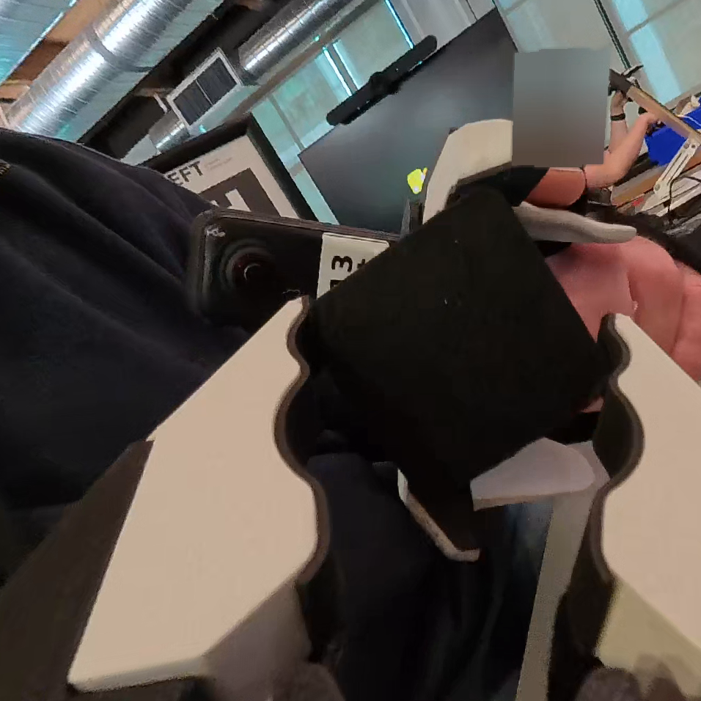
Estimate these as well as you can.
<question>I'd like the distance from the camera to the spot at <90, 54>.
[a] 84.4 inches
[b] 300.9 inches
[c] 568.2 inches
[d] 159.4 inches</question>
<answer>[d]</answer>
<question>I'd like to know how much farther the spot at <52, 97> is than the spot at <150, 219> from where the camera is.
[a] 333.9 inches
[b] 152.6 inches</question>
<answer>[b]</answer>
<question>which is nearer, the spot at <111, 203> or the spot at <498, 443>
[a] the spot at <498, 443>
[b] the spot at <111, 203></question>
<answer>[a]</answer>
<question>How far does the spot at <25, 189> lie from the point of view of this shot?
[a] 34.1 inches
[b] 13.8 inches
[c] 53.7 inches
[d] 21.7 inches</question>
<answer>[b]</answer>
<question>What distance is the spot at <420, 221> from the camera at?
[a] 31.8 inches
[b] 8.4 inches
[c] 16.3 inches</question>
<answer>[b]</answer>
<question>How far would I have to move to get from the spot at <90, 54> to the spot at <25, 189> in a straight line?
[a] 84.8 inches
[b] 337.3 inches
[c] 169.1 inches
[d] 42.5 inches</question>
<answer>[c]</answer>
